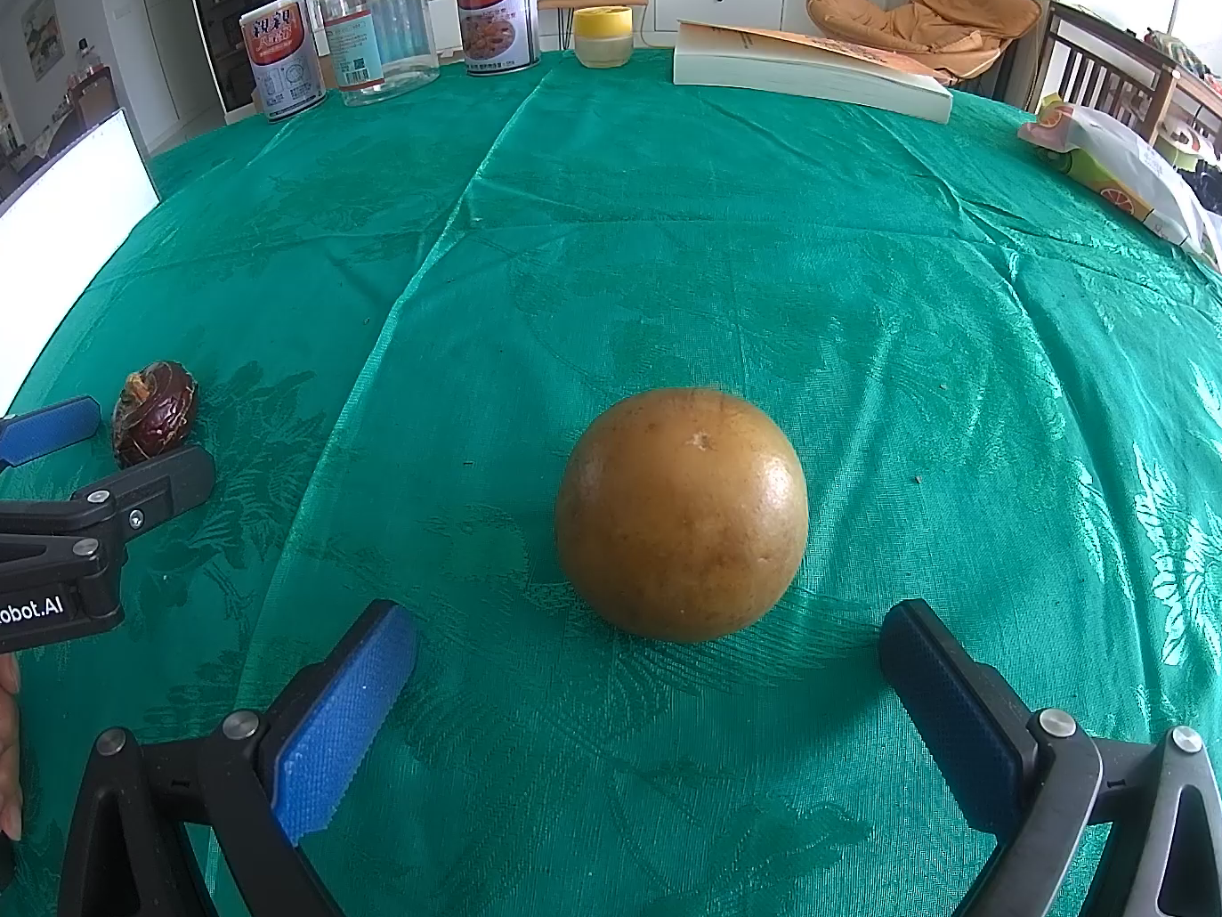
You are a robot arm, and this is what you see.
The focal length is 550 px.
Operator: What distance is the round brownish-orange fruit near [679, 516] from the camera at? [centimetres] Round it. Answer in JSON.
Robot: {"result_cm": 9}
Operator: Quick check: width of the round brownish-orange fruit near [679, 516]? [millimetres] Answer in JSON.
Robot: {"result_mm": 44}
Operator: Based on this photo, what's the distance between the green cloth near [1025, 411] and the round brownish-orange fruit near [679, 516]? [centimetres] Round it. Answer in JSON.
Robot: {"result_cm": 13}
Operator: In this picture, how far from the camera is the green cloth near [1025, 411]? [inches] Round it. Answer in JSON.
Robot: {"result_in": 6}
